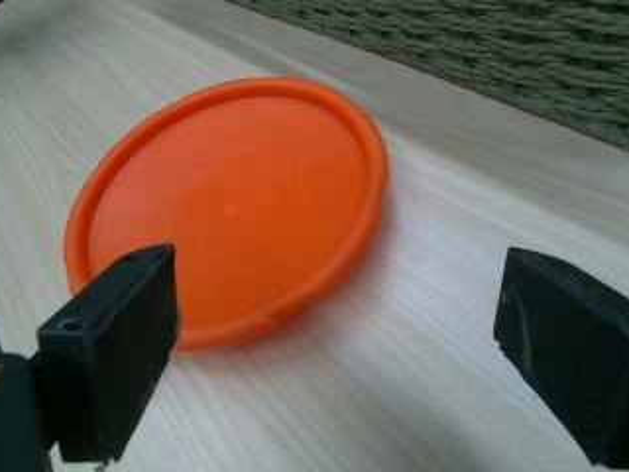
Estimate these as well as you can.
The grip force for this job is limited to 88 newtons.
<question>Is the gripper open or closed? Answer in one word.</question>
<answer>Open</answer>
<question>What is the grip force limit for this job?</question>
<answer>The grip force limit is 88 newtons.</answer>
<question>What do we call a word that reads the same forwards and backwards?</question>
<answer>A word that reads the same both ways is called a palindrome.</answer>
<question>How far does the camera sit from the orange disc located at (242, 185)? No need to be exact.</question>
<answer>21 centimeters</answer>
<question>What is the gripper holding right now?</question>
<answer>Nothing, it's empty</answer>
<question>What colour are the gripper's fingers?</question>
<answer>The gripper's fingers are black.</answer>
